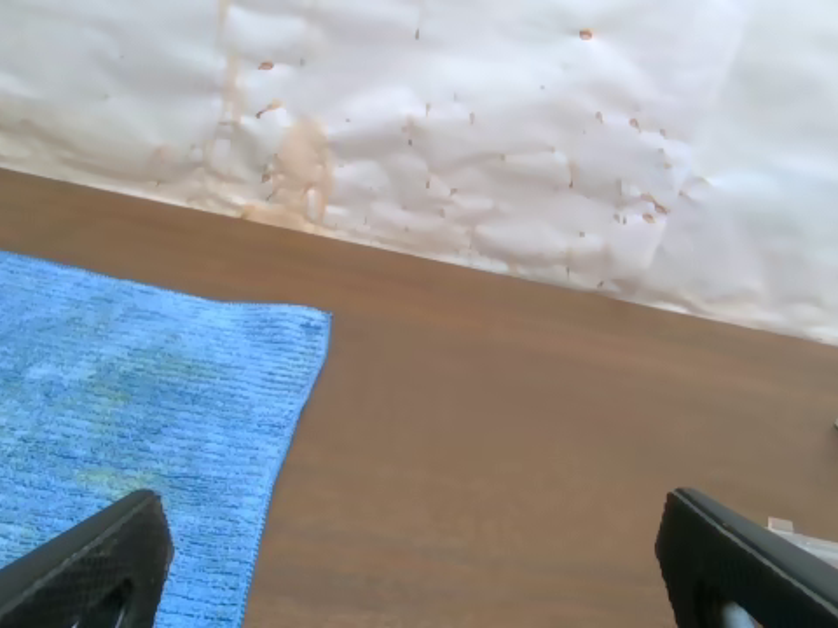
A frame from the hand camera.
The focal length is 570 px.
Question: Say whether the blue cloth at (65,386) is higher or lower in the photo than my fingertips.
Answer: higher

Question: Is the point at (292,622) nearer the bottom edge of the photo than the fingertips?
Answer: yes

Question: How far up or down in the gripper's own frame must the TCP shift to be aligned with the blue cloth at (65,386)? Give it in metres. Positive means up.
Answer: -0.116

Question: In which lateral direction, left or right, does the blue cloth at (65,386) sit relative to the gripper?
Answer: left

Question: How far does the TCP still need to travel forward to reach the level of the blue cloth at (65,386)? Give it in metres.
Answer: 0.201

